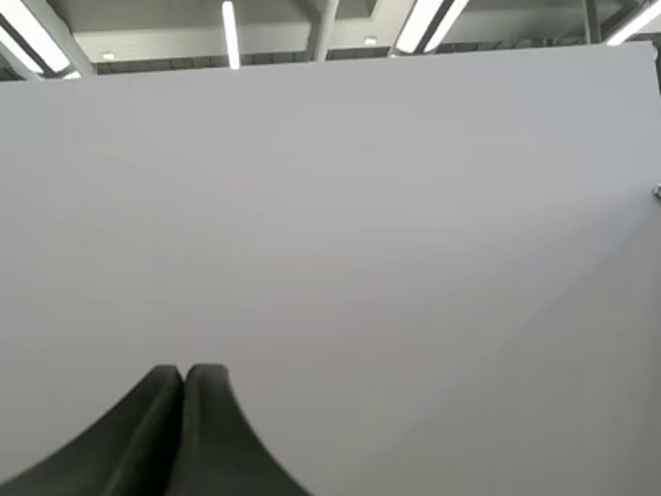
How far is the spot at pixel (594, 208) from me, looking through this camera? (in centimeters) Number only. 63.1
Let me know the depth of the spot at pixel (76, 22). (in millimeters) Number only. 3095
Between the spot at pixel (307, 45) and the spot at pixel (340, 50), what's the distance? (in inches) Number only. 9.4
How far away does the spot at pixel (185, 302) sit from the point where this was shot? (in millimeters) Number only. 591
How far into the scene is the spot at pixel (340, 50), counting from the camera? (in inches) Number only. 145.4
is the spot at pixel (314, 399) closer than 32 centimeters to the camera No
